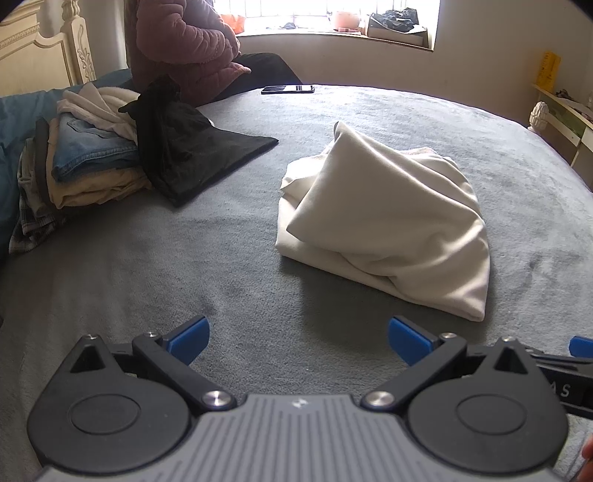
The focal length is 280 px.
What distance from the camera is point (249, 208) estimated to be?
1.352 feet

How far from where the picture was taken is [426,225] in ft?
0.88

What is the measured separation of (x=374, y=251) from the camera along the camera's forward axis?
0.893 feet

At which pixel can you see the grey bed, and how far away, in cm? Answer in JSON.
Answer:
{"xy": [185, 267], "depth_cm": 35.0}

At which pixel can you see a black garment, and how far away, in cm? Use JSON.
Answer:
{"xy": [193, 156], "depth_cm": 49.3}

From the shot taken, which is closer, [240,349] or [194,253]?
[240,349]

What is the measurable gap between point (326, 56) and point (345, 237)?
1.49 m

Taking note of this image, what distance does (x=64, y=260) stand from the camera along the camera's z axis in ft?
1.19

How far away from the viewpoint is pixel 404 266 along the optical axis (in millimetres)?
272

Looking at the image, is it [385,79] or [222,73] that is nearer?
[222,73]

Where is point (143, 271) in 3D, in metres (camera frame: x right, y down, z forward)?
(-0.214, 0.024, 0.347)

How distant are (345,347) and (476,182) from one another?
1.470 feet

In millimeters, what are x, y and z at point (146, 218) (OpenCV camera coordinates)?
(-251, -59, 415)

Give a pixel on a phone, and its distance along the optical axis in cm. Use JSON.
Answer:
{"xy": [287, 89], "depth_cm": 81.7}

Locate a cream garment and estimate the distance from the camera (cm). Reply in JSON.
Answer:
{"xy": [389, 230], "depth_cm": 27.1}

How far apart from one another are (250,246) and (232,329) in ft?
0.40

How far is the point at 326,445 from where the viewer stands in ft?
0.15

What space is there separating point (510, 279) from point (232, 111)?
764 millimetres

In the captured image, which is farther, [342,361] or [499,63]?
[499,63]

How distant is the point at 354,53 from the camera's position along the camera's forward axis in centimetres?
124.4

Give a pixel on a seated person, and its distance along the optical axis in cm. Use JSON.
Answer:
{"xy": [185, 41], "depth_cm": 56.3}

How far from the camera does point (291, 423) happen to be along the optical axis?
0.176 feet
